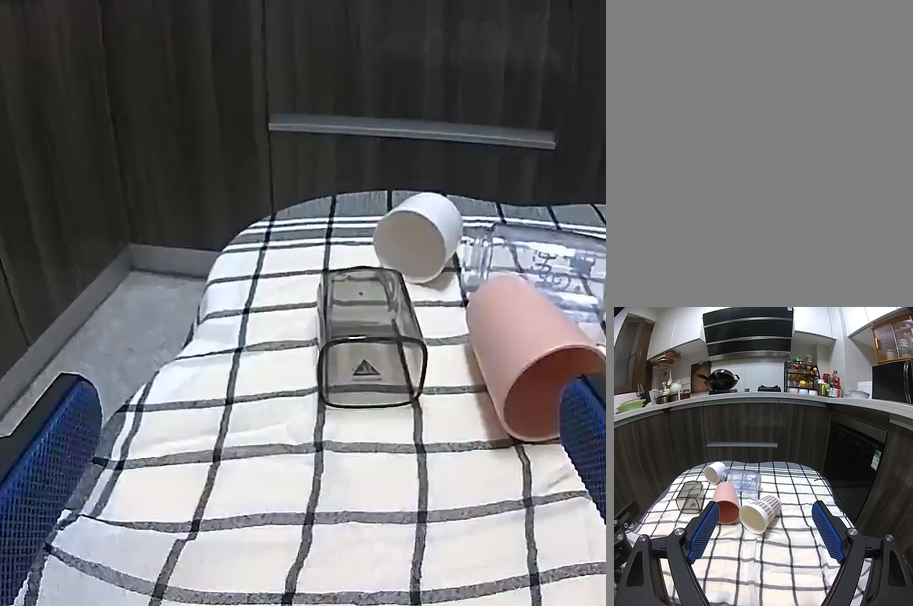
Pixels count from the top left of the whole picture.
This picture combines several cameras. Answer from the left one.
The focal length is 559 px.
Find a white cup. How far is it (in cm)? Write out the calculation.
Pixel: (419, 235)
Edges: (390, 267), (453, 204)
Span in pixels = √((453 - 390)² + (267 - 204)²) = 89 px
Physical span ≈ 8.0 cm
Depth = focal length · physical span / span in pixels = 559 · 8.0 / 89 = 50.2 cm
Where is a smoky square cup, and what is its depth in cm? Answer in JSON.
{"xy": [369, 340], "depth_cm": 40.8}
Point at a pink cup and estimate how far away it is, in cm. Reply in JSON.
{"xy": [528, 363], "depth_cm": 29.1}
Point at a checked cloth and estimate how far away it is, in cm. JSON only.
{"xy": [337, 512], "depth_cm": 27.2}
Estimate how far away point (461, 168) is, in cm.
111.8
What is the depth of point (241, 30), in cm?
108.2
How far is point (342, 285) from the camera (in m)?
0.47
